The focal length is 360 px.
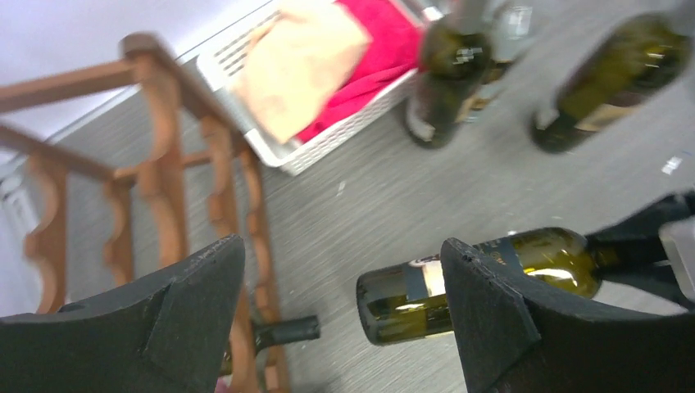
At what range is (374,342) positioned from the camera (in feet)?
1.058

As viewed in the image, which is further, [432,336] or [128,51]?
[432,336]

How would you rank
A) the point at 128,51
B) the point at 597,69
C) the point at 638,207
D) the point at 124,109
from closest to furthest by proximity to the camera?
the point at 128,51 < the point at 597,69 < the point at 638,207 < the point at 124,109

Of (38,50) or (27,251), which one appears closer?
(27,251)

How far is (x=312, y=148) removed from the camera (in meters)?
0.468

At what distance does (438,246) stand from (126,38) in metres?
0.410

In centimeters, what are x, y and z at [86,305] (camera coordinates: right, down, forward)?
(-5.6, 2.3, 7.5)

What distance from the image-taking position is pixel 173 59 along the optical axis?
303 millimetres

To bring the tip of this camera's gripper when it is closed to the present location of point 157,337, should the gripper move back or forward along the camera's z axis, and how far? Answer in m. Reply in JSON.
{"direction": "back", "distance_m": 0.067}

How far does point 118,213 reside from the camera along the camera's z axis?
0.513m

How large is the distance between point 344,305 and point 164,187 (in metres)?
0.294

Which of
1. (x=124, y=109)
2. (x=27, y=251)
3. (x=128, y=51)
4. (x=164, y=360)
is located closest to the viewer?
(x=164, y=360)

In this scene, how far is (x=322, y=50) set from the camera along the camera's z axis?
0.431 m

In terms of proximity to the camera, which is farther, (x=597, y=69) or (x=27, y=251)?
(x=27, y=251)

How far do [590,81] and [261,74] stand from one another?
1.257ft

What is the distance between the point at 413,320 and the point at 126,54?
12.74 inches

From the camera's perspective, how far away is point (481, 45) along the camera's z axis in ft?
1.054

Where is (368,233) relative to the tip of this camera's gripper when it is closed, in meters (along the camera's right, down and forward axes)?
(0.032, 0.031, 0.346)

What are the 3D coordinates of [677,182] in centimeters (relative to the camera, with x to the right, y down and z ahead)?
(44.1, -2.1, 46.8)

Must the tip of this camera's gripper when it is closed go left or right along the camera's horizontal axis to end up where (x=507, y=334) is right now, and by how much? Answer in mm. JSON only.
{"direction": "right", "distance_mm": 42}

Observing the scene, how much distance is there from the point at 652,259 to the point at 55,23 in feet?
2.349

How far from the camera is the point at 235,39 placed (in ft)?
1.656

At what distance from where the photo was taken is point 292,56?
17.82 inches

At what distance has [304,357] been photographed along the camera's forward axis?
468 mm

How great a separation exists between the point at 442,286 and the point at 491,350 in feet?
0.730

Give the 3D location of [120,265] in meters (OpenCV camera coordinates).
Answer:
(-0.317, 0.093, 0.490)

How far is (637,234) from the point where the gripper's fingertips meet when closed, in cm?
25.6
